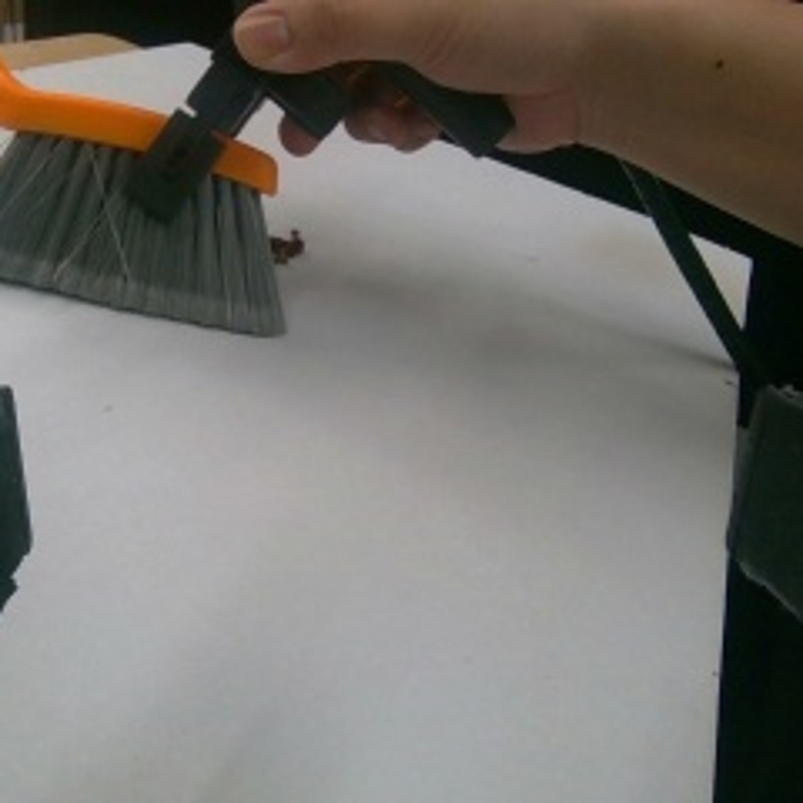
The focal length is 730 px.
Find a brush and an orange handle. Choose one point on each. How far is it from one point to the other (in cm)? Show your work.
Brush: at (61, 232), depth: about 29.2 cm
Orange handle: at (18, 108), depth: about 27.9 cm
Offset in the image plane: about 4.7 cm
Depth offset = 29.2 - 27.9 = 1.3 cm
Distance = sqrt(offset in the image plane^2 + depth offset^2) = sqrt(4.7^2 + 1.3^2) = 4.9 cm
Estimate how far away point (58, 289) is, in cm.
29.9
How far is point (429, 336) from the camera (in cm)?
33.9
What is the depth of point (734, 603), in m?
0.246
